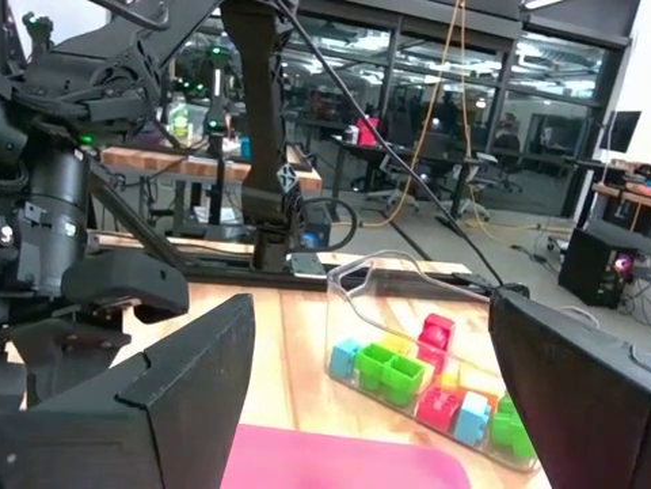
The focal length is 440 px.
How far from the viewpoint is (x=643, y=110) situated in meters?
3.598

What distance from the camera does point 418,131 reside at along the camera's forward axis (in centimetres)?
488.2

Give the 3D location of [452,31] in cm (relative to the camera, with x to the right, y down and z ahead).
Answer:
(130.9, -219.0, 448.7)

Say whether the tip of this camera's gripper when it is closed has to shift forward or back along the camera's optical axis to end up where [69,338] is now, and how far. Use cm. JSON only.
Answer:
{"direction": "forward", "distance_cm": 13.3}

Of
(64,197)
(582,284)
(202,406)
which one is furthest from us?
(582,284)

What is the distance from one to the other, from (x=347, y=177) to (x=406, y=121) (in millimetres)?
900

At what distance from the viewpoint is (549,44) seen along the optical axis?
4706 millimetres

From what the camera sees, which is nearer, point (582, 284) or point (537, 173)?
point (582, 284)

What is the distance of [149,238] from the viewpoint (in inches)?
24.06

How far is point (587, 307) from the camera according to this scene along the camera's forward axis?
3047mm

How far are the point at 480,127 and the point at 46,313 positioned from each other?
17.259 feet

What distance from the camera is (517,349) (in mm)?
93

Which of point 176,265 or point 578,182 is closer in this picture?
point 176,265

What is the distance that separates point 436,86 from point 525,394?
5.043 metres

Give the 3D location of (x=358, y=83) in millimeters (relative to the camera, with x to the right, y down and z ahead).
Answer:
(360, -1731, 4740)

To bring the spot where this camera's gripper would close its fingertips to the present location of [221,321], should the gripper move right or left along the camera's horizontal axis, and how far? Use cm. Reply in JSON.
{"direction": "left", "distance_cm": 3.5}

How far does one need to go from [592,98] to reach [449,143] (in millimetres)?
1781

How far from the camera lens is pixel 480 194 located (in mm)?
5137

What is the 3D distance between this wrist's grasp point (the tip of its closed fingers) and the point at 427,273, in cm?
70.0

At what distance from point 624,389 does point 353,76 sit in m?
5.008

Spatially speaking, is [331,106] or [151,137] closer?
[151,137]

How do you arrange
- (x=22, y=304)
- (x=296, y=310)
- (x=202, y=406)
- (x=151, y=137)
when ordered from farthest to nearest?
(x=151, y=137)
(x=296, y=310)
(x=22, y=304)
(x=202, y=406)

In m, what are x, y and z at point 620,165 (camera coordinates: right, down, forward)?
(2.390, -0.643, 3.474)

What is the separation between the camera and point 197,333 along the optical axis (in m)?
0.083

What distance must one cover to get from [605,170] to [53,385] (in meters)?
4.151

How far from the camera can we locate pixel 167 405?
0.064 metres

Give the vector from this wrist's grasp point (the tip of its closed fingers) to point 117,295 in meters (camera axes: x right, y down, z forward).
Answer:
(-0.118, 0.007, 0.114)
